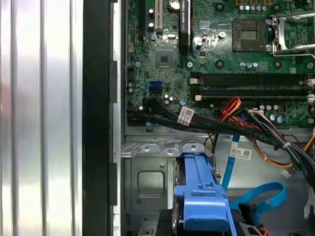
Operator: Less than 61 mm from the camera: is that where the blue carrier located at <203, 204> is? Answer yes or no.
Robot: no
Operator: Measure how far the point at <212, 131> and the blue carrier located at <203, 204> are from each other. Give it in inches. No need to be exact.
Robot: 7 in
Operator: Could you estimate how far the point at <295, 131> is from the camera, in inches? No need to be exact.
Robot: 14 in
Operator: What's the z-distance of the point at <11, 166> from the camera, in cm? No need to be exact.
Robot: 40 cm
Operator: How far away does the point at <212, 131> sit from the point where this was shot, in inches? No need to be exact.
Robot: 12 in
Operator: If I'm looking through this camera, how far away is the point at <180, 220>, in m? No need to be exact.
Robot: 0.12 m
